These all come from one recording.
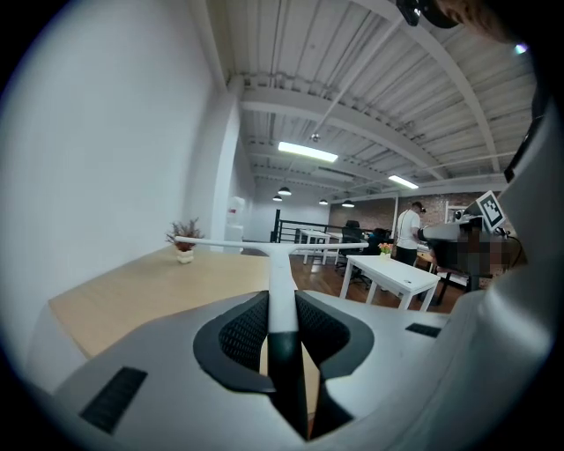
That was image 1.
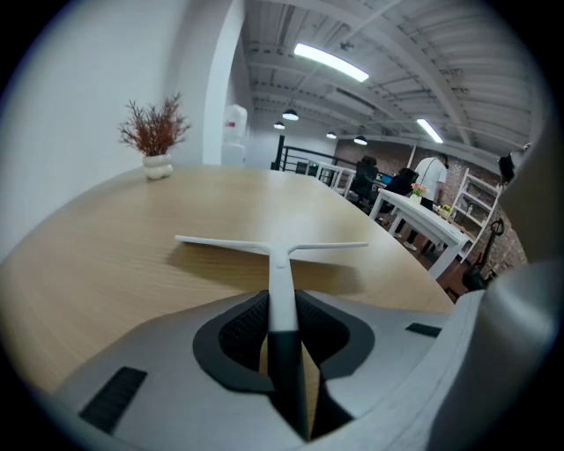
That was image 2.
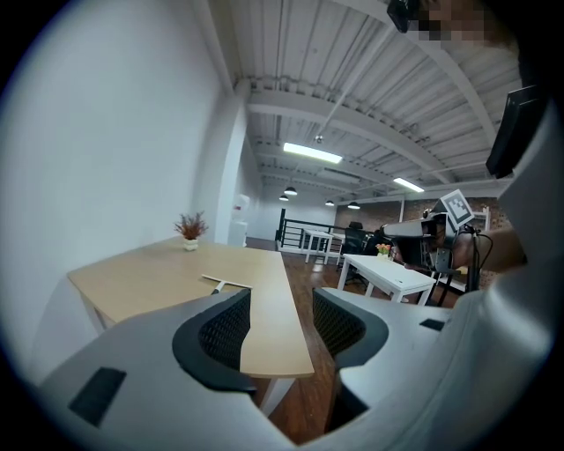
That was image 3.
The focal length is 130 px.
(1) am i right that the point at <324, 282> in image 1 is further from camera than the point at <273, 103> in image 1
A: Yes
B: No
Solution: A
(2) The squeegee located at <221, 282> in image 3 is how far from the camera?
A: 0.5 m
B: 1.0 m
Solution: A
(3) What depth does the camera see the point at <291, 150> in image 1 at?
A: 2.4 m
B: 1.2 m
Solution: A
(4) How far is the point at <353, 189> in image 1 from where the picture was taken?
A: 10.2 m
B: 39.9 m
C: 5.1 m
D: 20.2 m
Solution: C
